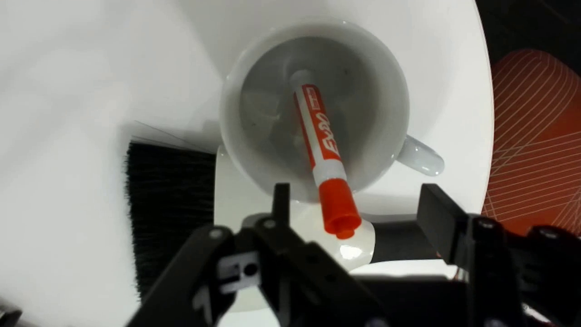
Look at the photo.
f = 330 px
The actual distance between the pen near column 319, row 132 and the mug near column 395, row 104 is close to 4 cm.
